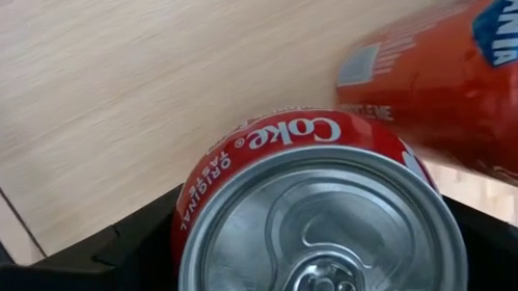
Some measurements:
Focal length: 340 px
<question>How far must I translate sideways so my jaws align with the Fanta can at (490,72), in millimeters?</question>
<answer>Something like 41 millimeters right.</answer>
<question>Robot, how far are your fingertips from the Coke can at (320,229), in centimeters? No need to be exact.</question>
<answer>It measures 4 centimeters.</answer>
